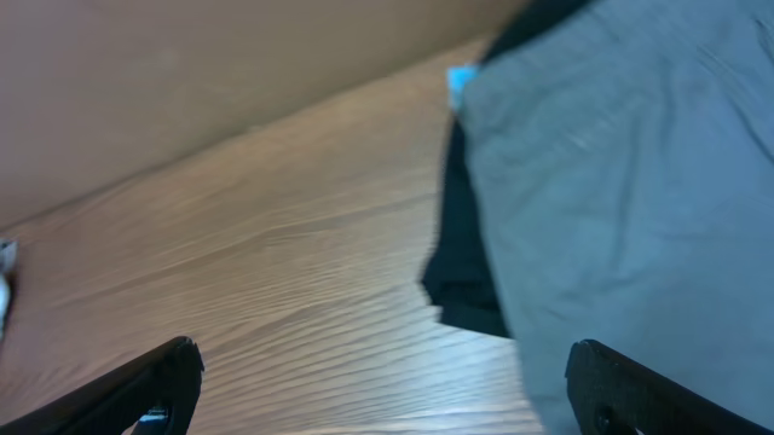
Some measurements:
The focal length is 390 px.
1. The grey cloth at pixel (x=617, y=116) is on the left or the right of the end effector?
The lateral correction needed for the grey cloth at pixel (x=617, y=116) is to the right.
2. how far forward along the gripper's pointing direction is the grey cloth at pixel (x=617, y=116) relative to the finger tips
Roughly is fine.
Along the tool axis, the grey cloth at pixel (x=617, y=116) sits beyond the tool tip by 27 cm.
